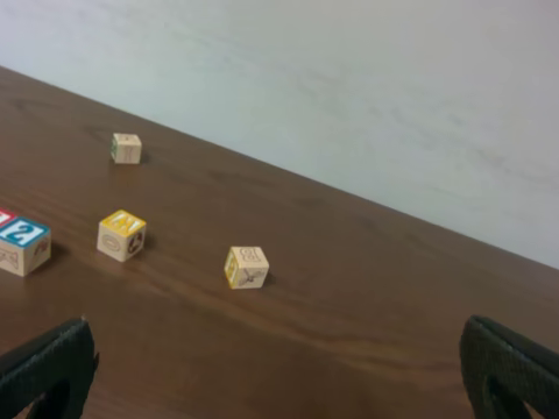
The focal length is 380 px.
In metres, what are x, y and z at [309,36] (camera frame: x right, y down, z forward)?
(0.043, -0.252, 0.548)

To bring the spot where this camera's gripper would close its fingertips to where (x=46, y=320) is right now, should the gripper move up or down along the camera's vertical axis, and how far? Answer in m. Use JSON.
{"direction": "down", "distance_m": 0.046}

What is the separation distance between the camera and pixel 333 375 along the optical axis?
0.310 m

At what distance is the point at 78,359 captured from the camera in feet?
0.295

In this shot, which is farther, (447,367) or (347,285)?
(347,285)

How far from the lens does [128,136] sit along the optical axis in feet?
1.568

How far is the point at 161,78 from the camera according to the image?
608mm

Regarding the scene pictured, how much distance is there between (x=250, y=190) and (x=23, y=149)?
283mm

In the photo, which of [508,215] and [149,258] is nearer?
[149,258]

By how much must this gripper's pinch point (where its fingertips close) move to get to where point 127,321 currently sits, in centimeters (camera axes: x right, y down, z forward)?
(-11.5, 5.3, 19.4)

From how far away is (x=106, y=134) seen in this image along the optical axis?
1.751 ft

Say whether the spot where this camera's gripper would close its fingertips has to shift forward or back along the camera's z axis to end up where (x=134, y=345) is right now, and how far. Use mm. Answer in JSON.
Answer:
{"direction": "forward", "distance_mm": 180}

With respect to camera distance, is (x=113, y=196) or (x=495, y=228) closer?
(x=113, y=196)

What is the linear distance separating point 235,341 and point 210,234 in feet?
0.465

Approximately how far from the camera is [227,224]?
0.445m

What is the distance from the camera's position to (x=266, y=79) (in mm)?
584

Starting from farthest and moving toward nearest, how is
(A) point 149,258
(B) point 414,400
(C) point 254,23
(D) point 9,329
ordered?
(C) point 254,23
(A) point 149,258
(B) point 414,400
(D) point 9,329

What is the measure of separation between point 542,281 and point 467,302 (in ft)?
0.700

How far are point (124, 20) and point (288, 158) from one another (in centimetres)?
33.7

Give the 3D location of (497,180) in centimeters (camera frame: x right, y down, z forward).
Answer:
(34.2, -4.5, 59.7)

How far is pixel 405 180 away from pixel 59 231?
0.499m

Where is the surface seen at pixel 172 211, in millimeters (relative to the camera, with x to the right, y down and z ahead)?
(-122, 2, 430)

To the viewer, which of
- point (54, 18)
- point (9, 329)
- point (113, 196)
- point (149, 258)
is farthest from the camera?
point (54, 18)

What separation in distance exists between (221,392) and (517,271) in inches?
20.55

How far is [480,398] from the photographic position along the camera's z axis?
0.085 m

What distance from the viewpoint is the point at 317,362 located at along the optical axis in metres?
0.316

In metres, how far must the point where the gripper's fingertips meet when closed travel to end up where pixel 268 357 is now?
0.225
